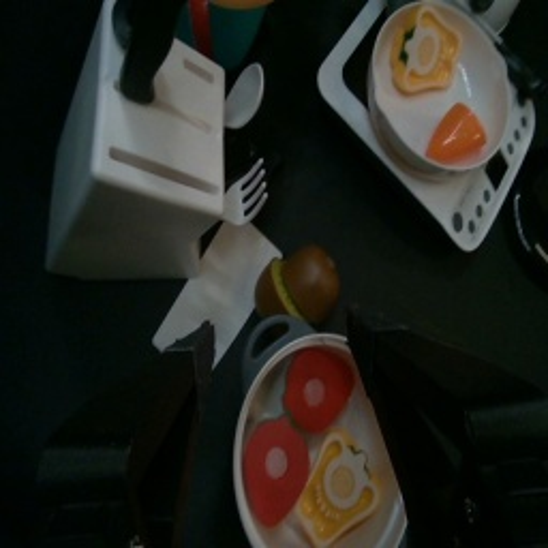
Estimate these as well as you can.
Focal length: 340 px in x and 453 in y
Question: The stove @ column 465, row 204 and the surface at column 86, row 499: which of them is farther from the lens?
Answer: I'd go with the stove @ column 465, row 204.

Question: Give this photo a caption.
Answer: Toy kitchenware and play food on a dark surface.

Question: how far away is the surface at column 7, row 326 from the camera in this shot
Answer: About 0.24 m from the camera.

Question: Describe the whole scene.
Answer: Toy kitchen items are spread over a dark surface in dim light. A white knife block stands at the upper left near a white fork and spoon, and a white bowl with play food rests on a white toy stove at the upper right. At the bottom, a pan with red and yellow toy food pieces sits between the dark gripper fingers, with a brown round toy just above it.

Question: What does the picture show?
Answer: It shows toy kitchen items, including a knife block, utensils, and containers of play food, on a dark surface.

